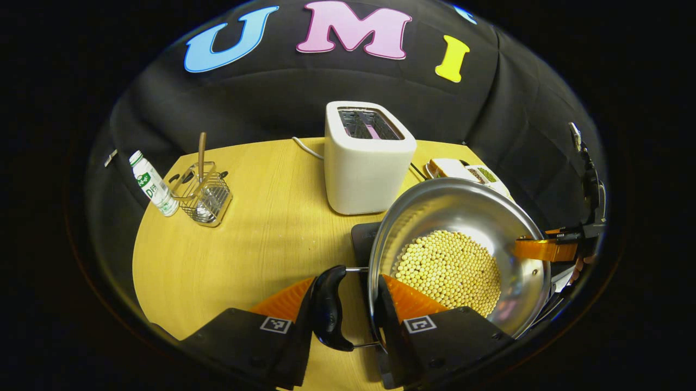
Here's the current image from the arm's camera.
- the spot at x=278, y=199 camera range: 0.35 m.
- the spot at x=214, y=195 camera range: 0.27 m.
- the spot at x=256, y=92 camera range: 0.41 m.
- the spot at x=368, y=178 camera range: 0.25 m.
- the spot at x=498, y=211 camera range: 0.19 m.
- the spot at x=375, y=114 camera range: 0.30 m.
